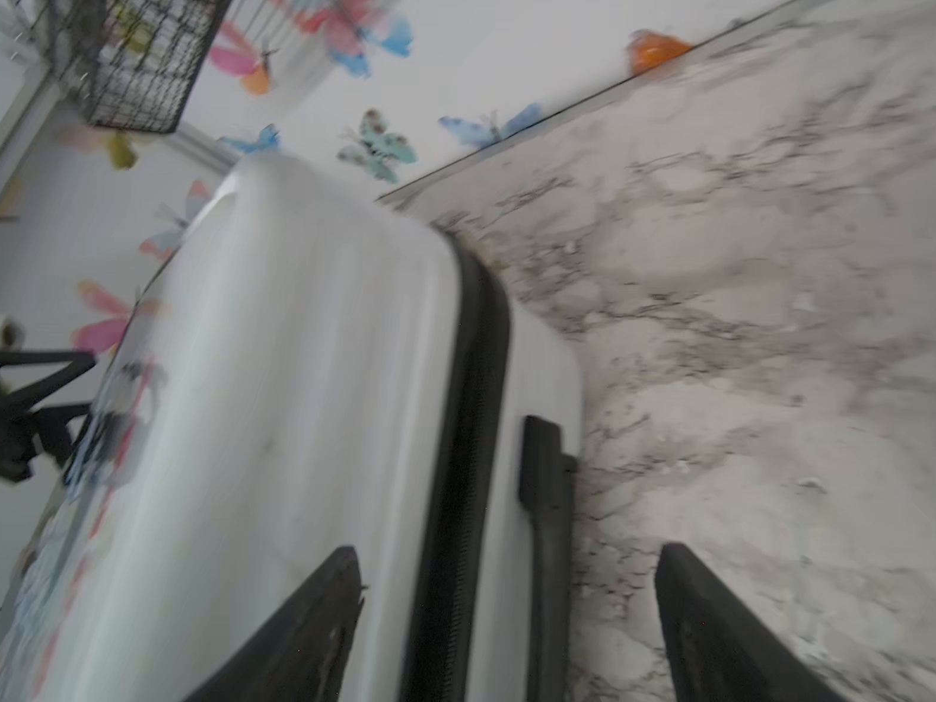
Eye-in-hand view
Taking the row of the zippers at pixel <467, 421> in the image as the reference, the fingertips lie below it.
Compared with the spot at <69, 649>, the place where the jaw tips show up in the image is higher.
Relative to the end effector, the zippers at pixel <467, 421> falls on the left.
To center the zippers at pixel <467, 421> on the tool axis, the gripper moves 2 centimetres left and 3 centimetres down.
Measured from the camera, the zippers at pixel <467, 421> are 19 centimetres away.
